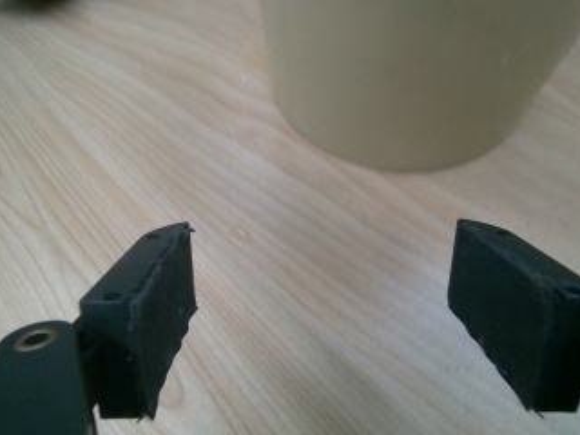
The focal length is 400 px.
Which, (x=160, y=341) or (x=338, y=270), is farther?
(x=338, y=270)

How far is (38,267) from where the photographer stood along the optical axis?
6.57 inches

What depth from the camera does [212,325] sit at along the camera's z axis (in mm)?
151

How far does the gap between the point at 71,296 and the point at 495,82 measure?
186mm

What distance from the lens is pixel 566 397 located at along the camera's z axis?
6.9 centimetres

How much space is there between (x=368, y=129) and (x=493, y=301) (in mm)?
103

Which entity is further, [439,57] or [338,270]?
[338,270]

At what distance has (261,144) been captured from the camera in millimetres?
196

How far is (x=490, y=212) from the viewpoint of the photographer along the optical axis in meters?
0.169

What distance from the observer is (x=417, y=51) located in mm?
134

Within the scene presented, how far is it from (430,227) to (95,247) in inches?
5.70

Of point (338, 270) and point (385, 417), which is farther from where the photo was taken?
point (338, 270)

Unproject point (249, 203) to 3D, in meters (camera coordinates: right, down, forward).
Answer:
(-0.018, -0.006, 0.178)

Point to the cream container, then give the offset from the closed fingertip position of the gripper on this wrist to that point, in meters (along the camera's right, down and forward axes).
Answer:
[423, 73], offset (0.039, -0.058, 0.029)

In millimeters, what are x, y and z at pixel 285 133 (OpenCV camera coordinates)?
(-2, -42, 199)

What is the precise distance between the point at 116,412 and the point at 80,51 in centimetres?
24.5

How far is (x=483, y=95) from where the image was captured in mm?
151

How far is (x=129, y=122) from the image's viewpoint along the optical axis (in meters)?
0.209
